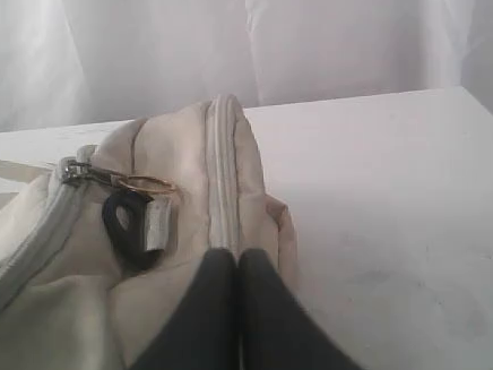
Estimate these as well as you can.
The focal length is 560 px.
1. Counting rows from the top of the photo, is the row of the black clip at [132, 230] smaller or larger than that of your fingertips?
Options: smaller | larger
smaller
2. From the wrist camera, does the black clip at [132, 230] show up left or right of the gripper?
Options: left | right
left
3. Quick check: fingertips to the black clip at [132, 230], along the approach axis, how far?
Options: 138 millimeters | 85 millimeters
138 millimeters
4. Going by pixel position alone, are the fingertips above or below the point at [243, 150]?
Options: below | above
below
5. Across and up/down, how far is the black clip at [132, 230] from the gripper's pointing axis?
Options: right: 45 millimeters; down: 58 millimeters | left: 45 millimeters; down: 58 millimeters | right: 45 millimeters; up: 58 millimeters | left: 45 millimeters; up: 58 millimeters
left: 45 millimeters; down: 58 millimeters
